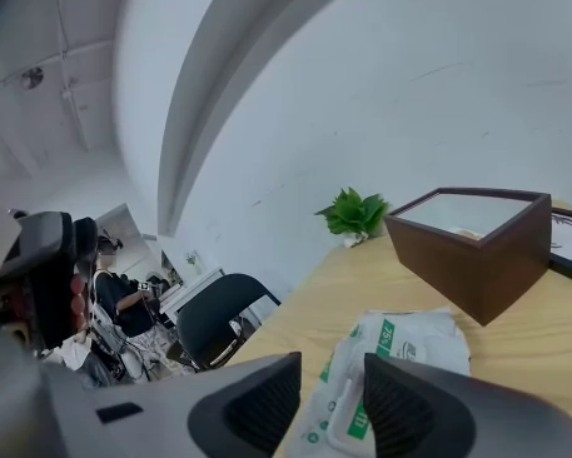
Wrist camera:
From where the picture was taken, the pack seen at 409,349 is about 11.5 centimetres away.
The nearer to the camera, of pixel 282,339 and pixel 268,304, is pixel 282,339.
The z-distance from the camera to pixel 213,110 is 78.1 centimetres.
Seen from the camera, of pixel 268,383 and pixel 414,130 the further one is pixel 414,130.
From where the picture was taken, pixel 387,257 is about 35.8 centimetres away.
